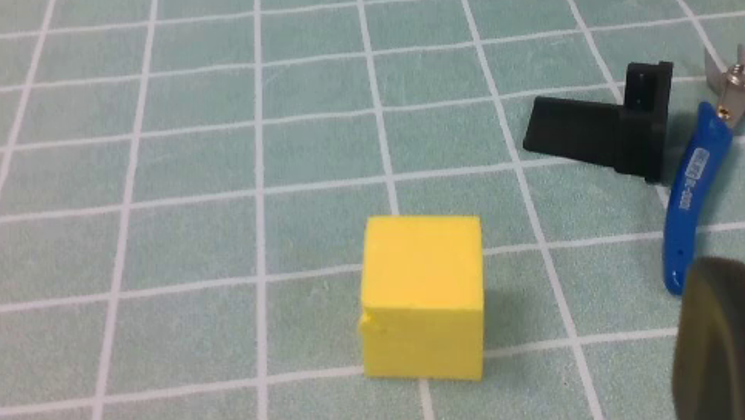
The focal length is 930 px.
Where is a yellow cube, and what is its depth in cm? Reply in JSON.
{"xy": [424, 295], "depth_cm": 26.0}
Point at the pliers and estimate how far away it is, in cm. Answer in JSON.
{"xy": [694, 193], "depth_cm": 32.3}
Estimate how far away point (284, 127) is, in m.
0.371
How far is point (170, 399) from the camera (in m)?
0.280
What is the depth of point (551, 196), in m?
0.335
